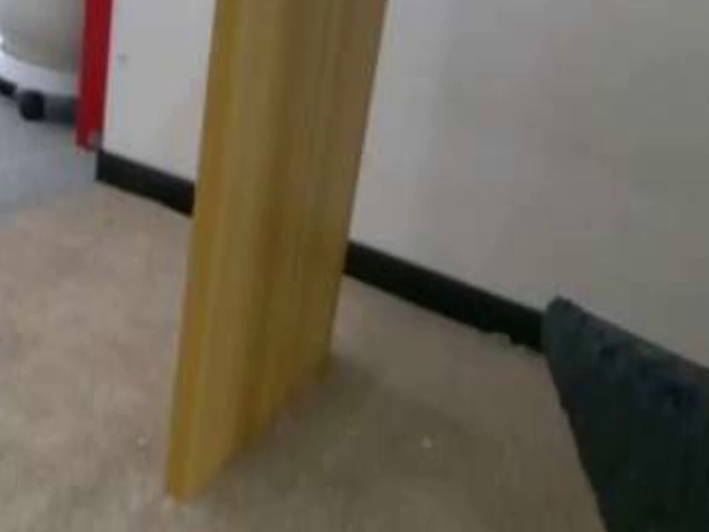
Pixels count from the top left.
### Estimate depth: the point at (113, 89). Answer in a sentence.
The scene depth at the point at (113, 89) is 145.1 cm.

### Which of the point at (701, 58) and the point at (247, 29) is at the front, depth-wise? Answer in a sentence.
Of the point at (701, 58) and the point at (247, 29), the lower depth value goes to the point at (247, 29).

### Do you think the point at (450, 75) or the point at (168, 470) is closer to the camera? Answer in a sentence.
Between the point at (450, 75) and the point at (168, 470), the one more in the foreground is the point at (168, 470).

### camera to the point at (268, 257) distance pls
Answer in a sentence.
The camera sees the point at (268, 257) at a depth of 81.1 cm.

